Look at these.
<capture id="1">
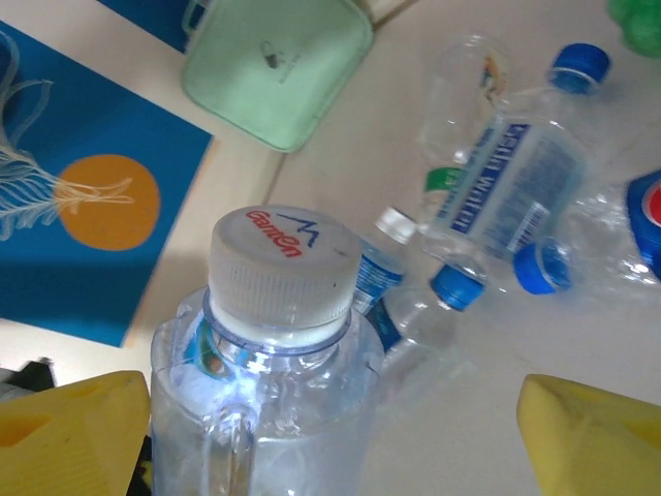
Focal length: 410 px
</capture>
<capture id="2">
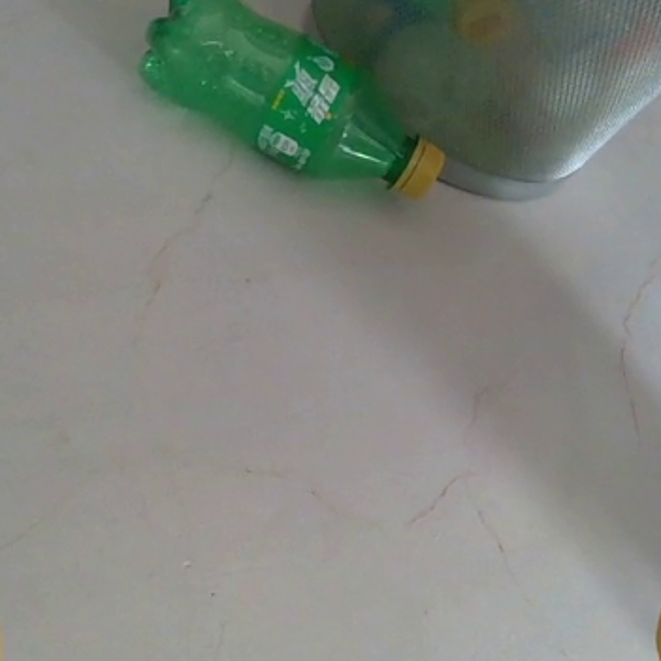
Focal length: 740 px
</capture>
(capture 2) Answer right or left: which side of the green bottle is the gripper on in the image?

right

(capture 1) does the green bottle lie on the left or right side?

right

